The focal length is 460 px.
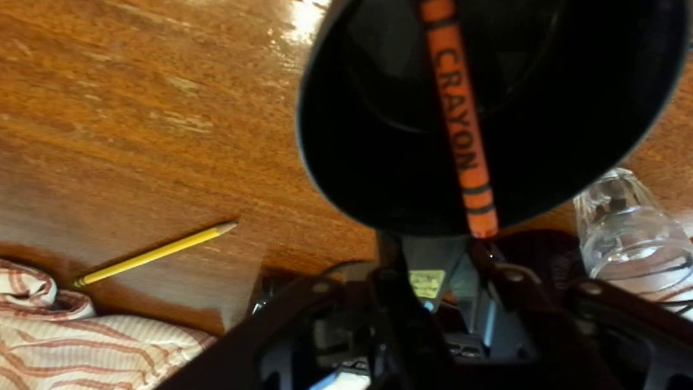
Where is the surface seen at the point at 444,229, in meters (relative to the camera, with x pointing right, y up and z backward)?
(0.030, -0.011, -0.142)

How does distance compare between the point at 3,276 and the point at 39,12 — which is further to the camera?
the point at 3,276

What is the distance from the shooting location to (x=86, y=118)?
0.257m

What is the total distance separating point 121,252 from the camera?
350 mm

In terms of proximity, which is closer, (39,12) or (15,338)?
(39,12)

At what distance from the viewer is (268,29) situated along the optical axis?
216 millimetres

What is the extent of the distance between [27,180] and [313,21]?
0.721 feet

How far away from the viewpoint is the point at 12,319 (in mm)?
368

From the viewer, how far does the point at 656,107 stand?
0.109m

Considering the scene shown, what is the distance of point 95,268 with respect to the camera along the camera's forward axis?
0.367 metres

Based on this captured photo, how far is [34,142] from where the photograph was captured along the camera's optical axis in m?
0.271

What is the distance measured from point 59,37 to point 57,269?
225mm

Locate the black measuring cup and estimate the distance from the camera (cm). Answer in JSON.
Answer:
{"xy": [372, 163], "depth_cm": 14.3}

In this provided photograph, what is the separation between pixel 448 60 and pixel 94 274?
35.5 centimetres

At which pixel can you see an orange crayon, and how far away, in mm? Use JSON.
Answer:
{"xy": [459, 106], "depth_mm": 118}

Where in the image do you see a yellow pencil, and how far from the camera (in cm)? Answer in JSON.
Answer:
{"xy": [155, 253], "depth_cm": 34.1}

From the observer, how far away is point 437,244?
0.148 metres

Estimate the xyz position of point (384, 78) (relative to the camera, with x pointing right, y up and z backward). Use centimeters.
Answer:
(1.2, 3.6, -14.2)

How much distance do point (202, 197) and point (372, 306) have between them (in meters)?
0.216

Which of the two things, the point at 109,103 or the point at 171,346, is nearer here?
the point at 109,103
